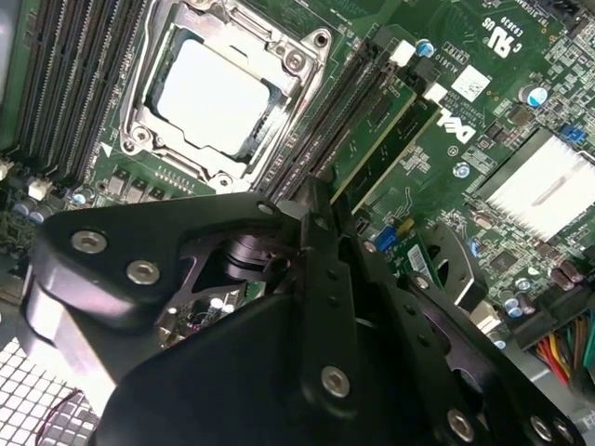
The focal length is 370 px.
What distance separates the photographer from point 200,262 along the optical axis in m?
0.10

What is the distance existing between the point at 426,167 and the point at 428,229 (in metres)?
0.03

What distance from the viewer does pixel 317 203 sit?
0.14 m

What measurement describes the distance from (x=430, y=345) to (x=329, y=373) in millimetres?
31

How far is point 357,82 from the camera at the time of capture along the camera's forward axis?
6.53 inches

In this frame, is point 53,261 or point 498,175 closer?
point 53,261

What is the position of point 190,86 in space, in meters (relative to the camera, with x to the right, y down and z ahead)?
(-0.048, -0.061, 0.165)

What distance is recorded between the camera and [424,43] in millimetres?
155

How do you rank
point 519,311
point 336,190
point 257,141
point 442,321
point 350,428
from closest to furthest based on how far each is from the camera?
point 350,428, point 442,321, point 336,190, point 257,141, point 519,311

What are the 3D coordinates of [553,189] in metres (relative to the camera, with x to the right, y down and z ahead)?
(0.122, -0.015, 0.172)

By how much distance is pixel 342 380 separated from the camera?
0.211 feet

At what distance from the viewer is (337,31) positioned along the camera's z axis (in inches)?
6.16

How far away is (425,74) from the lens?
14.7cm

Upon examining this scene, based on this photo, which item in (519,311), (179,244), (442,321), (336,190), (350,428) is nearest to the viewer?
(350,428)

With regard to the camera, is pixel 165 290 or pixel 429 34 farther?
pixel 429 34

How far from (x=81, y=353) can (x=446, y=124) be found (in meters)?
0.17

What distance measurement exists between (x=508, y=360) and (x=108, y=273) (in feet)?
0.33

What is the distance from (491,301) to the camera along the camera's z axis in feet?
0.75

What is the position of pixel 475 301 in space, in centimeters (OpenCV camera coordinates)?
(7.0, 3.1, 14.2)

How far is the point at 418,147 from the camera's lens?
0.18 meters

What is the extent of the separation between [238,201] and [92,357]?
5.9 centimetres

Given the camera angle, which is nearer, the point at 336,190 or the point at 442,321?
the point at 442,321

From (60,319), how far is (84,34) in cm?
14.7
